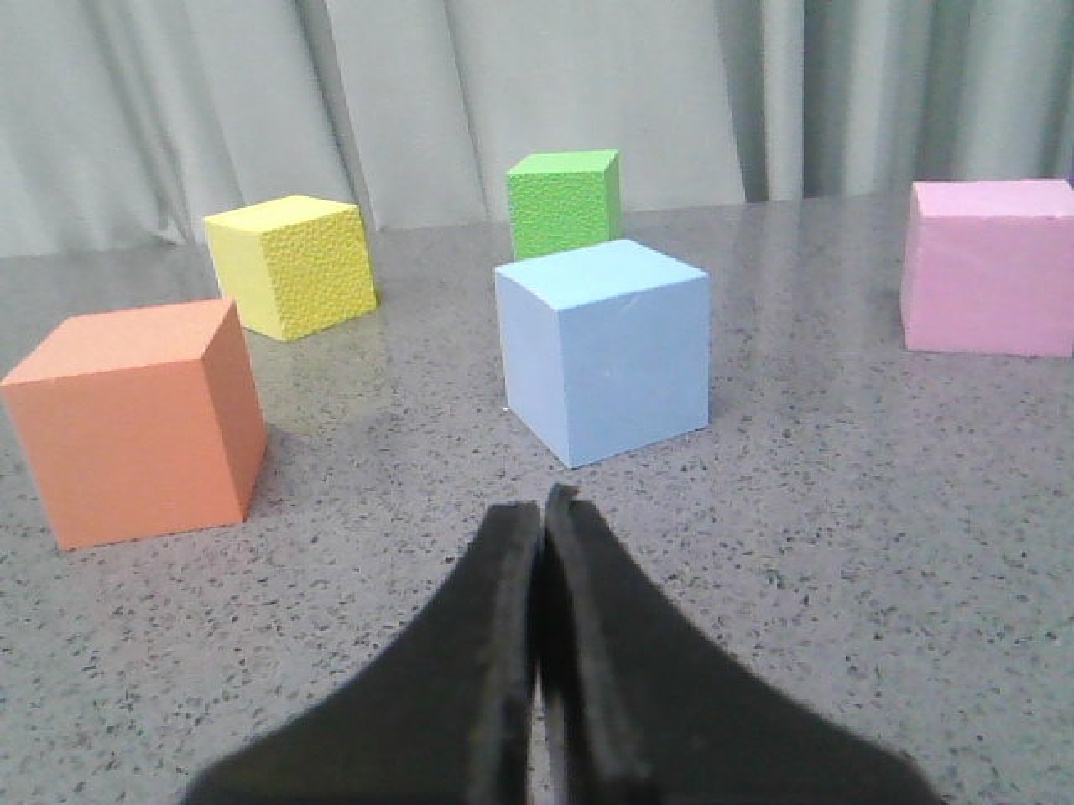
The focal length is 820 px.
Q1. In the real world, how wide is the yellow cube located at (x=289, y=255)? Give it in meters. No need to be exact.
A1. 0.08 m.

Q2. In the real world, how wide is the pale blue block? Give it in meters. No need to be exact.
A2. 0.08 m.

Q3. quick check: the orange cube located at (x=131, y=406) or the yellow cube located at (x=289, y=255) closer to cam?
A3. The orange cube.

